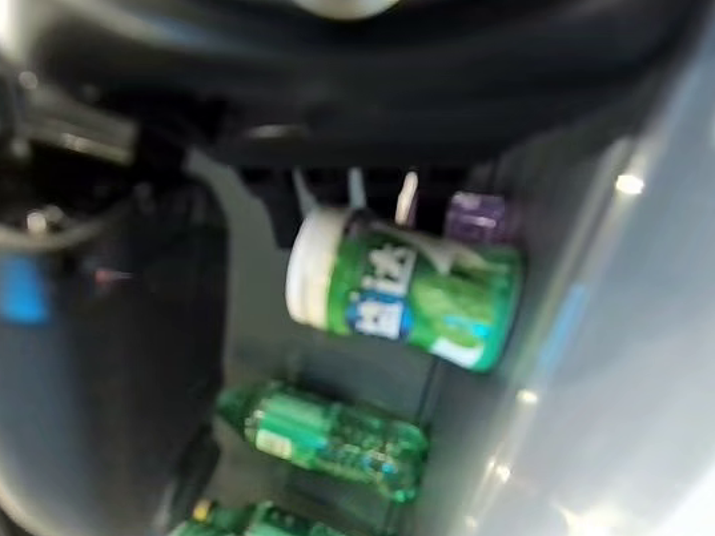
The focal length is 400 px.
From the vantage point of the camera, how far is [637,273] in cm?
7.1

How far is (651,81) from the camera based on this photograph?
6.2 centimetres

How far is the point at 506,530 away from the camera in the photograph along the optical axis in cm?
10.7

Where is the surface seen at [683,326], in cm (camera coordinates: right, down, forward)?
(5.6, 1.0, 6.6)

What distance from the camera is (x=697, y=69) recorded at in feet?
0.191

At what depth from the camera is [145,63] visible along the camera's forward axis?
0.165ft

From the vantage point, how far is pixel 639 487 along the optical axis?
7.6cm

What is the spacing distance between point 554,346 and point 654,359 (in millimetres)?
18

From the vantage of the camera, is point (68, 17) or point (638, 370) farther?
point (638, 370)

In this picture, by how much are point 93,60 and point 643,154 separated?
83 mm

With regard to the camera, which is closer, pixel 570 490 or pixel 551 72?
pixel 551 72

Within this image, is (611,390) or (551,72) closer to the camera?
(551,72)

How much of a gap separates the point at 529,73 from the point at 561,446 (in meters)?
0.080

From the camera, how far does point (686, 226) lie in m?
0.063

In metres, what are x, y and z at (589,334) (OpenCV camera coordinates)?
(0.047, 0.014, 0.080)

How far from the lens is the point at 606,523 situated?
0.083 meters

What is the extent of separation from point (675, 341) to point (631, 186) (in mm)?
28

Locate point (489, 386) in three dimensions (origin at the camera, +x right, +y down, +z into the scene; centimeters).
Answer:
(4.4, 4.0, 13.3)

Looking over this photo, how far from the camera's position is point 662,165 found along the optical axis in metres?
0.064

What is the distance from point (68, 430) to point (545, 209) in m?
0.117

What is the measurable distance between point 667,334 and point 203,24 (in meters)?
0.086
